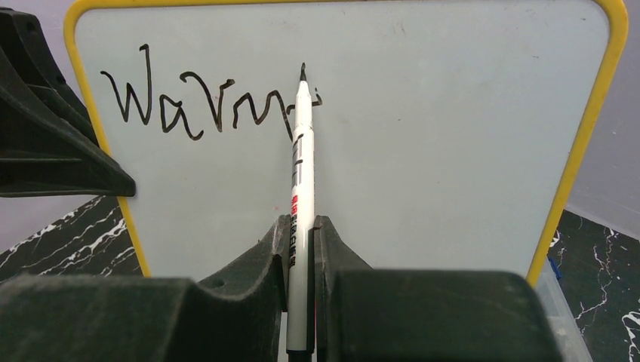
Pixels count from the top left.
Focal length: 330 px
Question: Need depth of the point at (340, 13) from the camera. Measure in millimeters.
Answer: Around 152 millimeters.

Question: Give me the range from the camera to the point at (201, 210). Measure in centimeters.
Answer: Around 22 centimeters.

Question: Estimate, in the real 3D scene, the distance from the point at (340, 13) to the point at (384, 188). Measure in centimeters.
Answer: Around 9 centimeters.

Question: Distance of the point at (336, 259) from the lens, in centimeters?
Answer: Around 9 centimeters.

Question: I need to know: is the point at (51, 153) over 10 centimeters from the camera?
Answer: Yes.

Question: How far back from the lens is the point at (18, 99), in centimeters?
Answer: Around 18 centimeters.

